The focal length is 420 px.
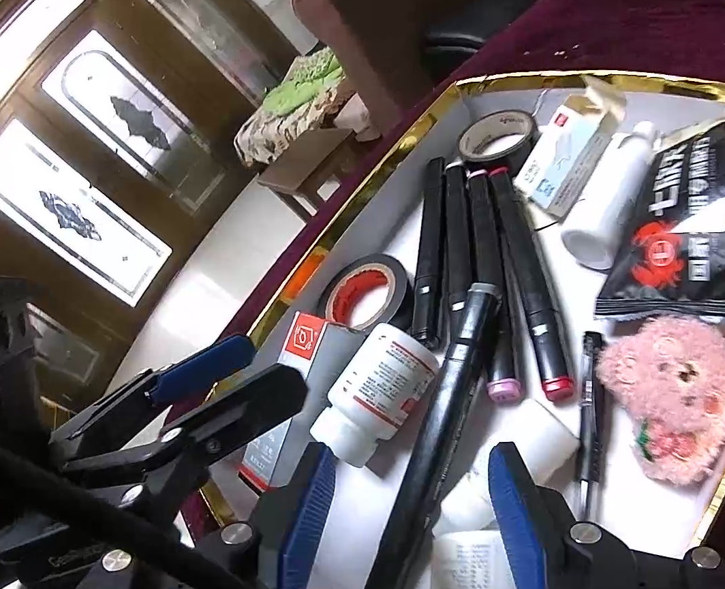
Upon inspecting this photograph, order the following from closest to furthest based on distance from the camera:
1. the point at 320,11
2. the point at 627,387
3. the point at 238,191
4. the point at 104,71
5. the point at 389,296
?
1. the point at 627,387
2. the point at 389,296
3. the point at 320,11
4. the point at 104,71
5. the point at 238,191

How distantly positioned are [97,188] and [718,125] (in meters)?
3.147

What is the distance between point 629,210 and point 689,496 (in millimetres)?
120

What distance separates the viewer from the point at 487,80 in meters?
0.262

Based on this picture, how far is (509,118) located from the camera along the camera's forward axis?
258 mm

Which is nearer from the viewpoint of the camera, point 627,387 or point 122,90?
point 627,387

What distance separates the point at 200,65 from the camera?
2563 mm

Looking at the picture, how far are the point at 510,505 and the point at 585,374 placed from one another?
0.260 ft

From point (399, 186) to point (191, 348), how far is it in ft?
7.042

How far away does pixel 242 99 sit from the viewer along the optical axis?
2.828 metres

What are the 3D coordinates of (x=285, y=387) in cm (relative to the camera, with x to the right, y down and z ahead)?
(-2.7, 3.2, 14.1)

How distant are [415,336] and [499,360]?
0.153 feet

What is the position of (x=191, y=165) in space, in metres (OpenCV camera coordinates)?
(-1.249, -0.958, 2.781)

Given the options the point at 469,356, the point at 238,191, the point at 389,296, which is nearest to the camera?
the point at 469,356

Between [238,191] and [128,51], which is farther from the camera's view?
[238,191]

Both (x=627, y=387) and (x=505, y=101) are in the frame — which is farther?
(x=505, y=101)

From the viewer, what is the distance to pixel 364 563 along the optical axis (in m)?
0.159

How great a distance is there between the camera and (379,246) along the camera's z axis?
27.3cm

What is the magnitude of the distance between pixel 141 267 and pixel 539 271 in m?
3.097

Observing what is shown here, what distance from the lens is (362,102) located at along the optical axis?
1.450 meters

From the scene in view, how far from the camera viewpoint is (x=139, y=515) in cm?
8.9

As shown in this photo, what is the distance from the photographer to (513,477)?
0.088 metres

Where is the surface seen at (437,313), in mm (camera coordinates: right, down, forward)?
(37, 9, 204)
